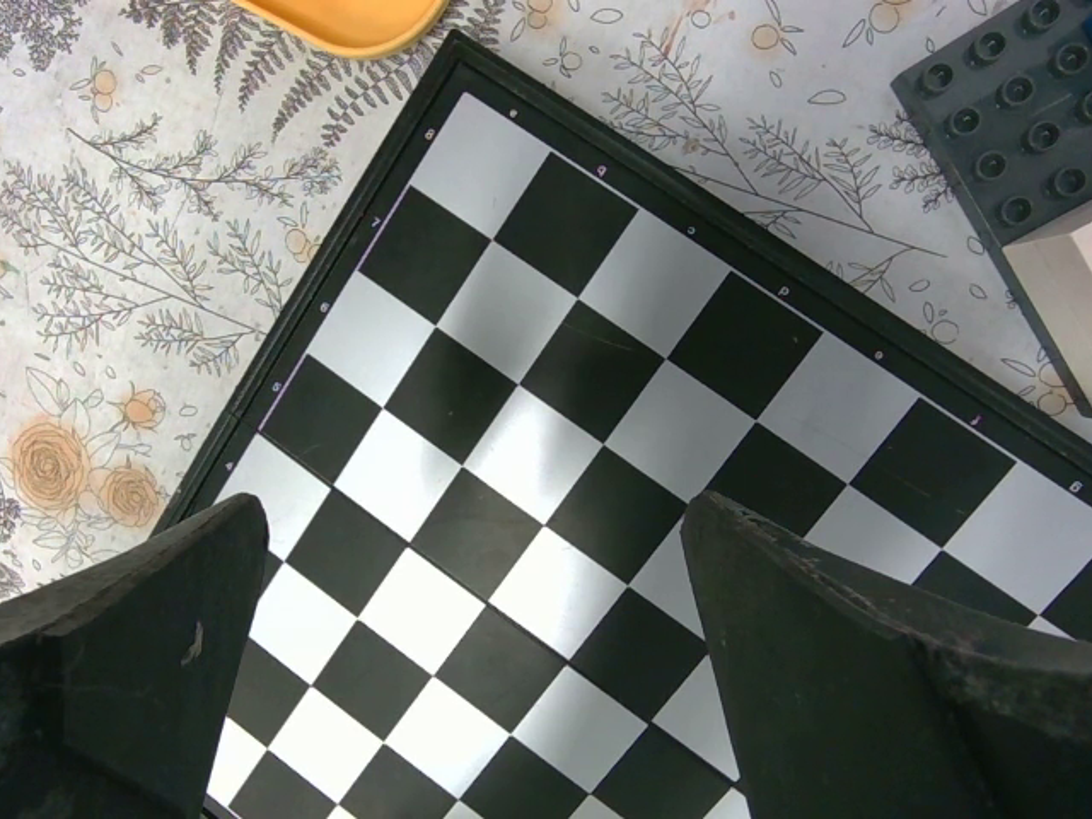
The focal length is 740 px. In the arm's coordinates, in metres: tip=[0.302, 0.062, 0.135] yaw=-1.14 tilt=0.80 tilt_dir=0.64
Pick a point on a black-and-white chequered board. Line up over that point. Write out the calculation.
Black-and-white chequered board: pixel (567, 393)
Going straight down, the gripper lands at: (543, 440)
Offset right in the image ≈ 0.008 m
Offset up in the image ≈ 0.017 m
Image right, in the arm's axes = (cos(yaw), sin(yaw)) = (cos(-1.14), sin(-1.14)) = (0.418, -0.909)
Image up, in the arm's axes = (-sin(yaw), cos(yaw)) = (0.909, 0.418)
Move = offset right · image right + offset up · image up = 0.008 · (0.418, -0.909) + 0.017 · (0.909, 0.418) = (0.019, 0.000) m
Target = tip + move = (0.302, 0.062) + (0.019, 0.000) = (0.321, 0.062) m
Distance to move = √(0.019² + 0.000²) = 0.019 m
Lined up before the move (within 0.02 m)? 0.019 < 0.02, so yes
